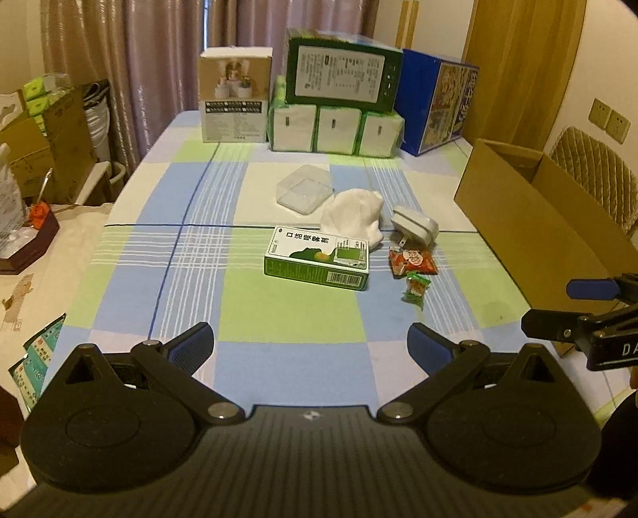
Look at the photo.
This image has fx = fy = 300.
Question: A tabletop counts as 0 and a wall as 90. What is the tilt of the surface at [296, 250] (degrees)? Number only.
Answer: 1

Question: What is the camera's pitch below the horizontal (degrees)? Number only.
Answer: 47

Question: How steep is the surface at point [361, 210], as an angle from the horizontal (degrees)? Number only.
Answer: 48

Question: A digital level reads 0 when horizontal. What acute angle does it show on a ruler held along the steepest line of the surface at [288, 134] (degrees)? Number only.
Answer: 89

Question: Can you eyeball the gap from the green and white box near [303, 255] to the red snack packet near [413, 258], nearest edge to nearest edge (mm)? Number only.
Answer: 37

